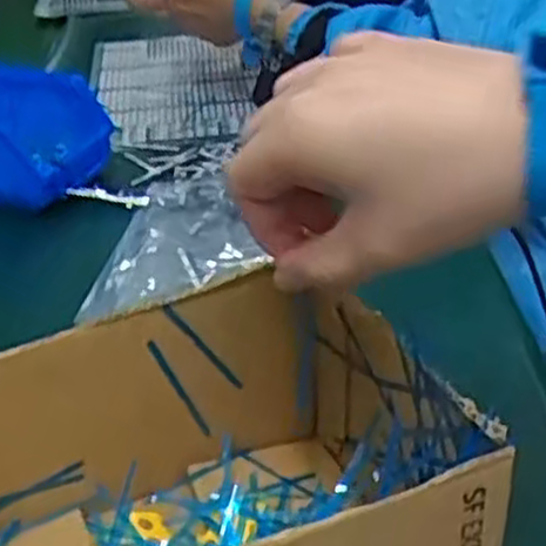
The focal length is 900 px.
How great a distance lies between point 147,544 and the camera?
0.337 meters

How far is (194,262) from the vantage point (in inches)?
24.11

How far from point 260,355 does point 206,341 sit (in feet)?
0.087

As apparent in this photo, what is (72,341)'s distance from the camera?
362mm

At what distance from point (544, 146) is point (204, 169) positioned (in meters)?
0.479

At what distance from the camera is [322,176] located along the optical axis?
30.0cm

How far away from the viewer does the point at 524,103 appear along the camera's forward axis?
0.268 meters

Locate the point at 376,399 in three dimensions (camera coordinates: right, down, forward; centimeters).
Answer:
(4.2, 5.2, 36.2)

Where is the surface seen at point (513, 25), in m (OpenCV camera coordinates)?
(0.174, -0.176, 0.671)

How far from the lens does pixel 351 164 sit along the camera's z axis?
29.4cm

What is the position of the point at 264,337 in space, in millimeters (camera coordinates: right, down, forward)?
(-3, 29, 395)

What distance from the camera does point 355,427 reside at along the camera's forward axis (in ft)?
1.275

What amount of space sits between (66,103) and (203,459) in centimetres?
41.8

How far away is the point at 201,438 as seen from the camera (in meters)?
0.412

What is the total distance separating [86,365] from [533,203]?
191 millimetres

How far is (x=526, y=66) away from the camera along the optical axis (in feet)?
0.864
